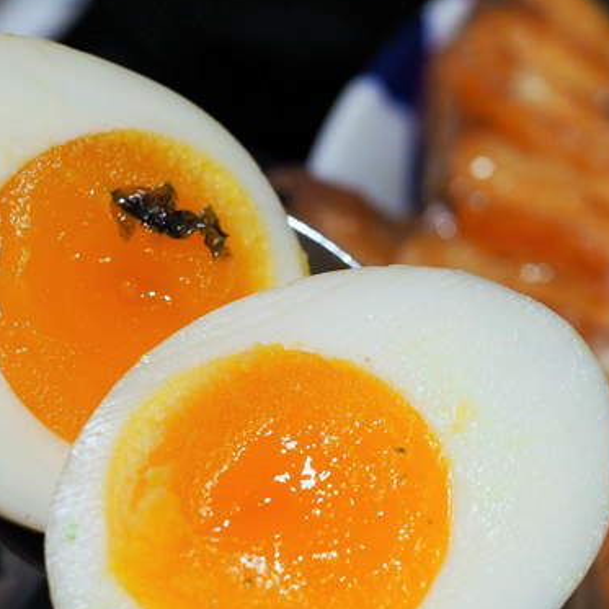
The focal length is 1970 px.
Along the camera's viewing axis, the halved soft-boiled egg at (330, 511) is 18.1 cm out.
